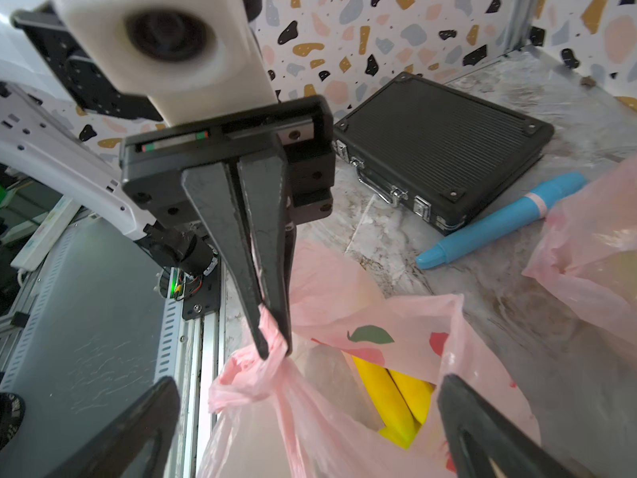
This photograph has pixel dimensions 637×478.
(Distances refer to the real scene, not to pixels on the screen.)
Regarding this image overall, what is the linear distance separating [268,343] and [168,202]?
0.257ft

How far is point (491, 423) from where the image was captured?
0.238ft

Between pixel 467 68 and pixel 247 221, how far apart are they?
2.514 feet

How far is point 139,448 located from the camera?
7.4cm

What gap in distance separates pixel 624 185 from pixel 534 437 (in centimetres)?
22.6

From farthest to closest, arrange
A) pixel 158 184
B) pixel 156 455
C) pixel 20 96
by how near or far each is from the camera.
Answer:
pixel 20 96 → pixel 158 184 → pixel 156 455

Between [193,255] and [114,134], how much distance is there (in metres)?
0.392

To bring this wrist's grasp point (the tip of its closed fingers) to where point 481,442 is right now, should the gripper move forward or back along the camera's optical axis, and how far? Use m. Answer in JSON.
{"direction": "back", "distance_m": 0.019}

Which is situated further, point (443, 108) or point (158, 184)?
point (443, 108)

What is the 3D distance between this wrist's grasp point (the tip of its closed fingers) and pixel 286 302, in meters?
0.031

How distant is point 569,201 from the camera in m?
0.287

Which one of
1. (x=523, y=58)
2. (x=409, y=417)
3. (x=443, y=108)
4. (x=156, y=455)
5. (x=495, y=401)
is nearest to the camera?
(x=156, y=455)

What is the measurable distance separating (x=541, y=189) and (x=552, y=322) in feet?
0.534

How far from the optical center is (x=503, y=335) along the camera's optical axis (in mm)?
334

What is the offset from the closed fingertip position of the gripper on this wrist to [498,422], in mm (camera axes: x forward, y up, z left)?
(-23, 5, -50)

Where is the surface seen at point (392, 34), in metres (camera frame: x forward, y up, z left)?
(0.577, 0.410, -0.158)

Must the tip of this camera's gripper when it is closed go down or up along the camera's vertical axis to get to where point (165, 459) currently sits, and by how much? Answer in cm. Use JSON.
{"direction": "down", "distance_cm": 1.7}

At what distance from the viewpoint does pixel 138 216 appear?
36.9cm

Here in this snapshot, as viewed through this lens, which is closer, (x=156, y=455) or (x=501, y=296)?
(x=156, y=455)

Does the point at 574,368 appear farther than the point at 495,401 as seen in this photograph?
Yes

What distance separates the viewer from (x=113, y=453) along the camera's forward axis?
63mm

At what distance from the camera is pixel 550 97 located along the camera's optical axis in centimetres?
49.7

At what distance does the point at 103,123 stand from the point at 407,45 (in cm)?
70.3

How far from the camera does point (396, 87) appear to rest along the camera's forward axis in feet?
1.761

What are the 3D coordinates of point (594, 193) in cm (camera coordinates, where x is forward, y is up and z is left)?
(27.2, 4.2, -27.2)

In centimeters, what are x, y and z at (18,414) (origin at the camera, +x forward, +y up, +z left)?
(45.9, -29.0, 53.5)

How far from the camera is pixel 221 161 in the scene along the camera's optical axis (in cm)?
11.4
